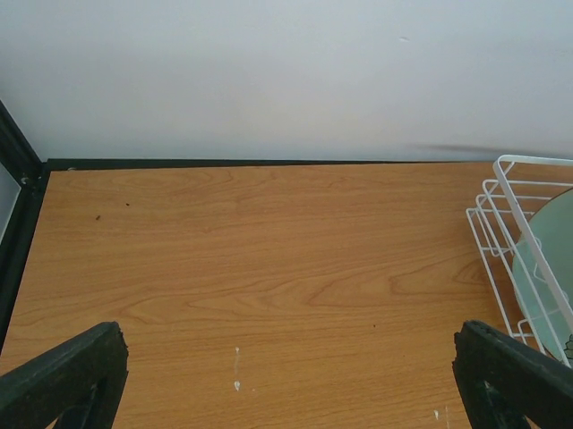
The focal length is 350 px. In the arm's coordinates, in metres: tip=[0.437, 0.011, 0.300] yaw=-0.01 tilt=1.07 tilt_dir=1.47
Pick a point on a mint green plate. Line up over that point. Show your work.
Mint green plate: pixel (551, 222)
Spot straight below the gripper: below the picture
Offset right in the picture ≈ 0.326 m
Offset up in the picture ≈ 0.194 m
Picture right, in the arm's axes = (cos(yaw), sin(yaw)) = (cos(-0.01), sin(-0.01)) = (1.000, -0.010)
Picture up, in the arm's axes = (-sin(yaw), cos(yaw)) = (0.010, 1.000)
Move = offset right · picture right + offset up · picture up = 0.326 · (1.000, -0.010) + 0.194 · (0.010, 1.000) = (0.328, 0.191) m
Target = tip + move = (0.437, 0.011) + (0.328, 0.191) = (0.765, 0.202) m
Length of the move = √(0.328² + 0.191²) = 0.380 m
Lined up already (within 0.02 m)? 0.380 ≥ 0.02, so no
